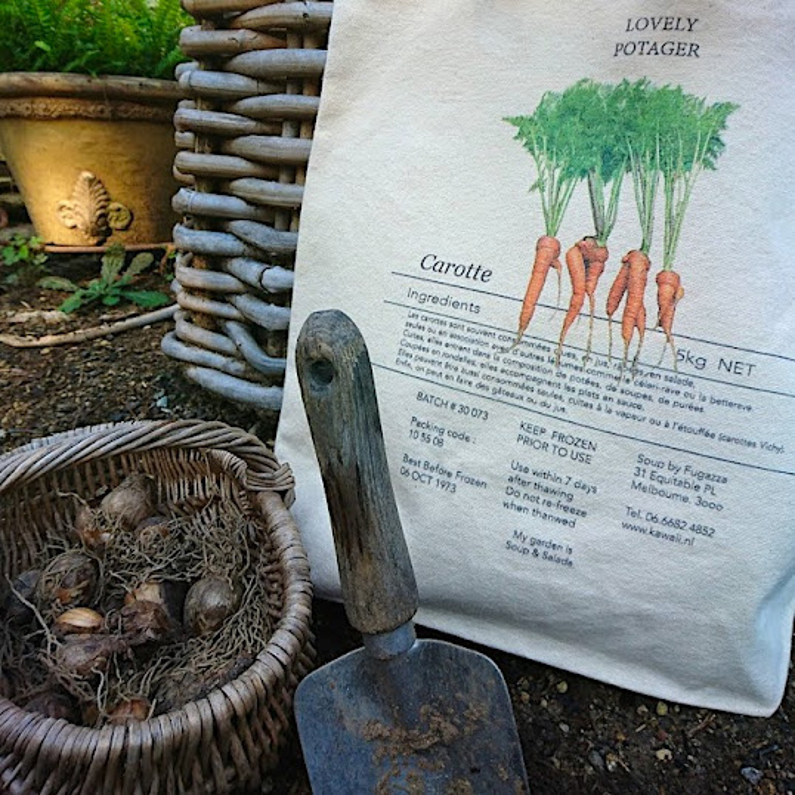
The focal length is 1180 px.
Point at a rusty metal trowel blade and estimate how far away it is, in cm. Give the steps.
Location: (411, 726)
Endpoints: (296, 714), (514, 732)
Size in pixels = sqrt((514 - 296)^2 + (732 - 714)^2) = 219 px
Actual size: about 8.5 cm
Depth = focal length * actual size / size in pixels = 1180 * 8.5 / 219 = 45.8 cm
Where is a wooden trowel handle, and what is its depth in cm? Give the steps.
Location: (355, 473)
Endpoints: (322, 314), (387, 630)
Size in pixels = sqrt((387 - 322)^2 + (630 - 314)^2) = 323 px
Actual size: about 11.8 cm
Depth = focal length * actual size / size in pixels = 1180 * 11.8 / 323 = 43.1 cm
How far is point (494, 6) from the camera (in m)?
0.50
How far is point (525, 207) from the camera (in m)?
0.50
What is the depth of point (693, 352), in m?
0.48
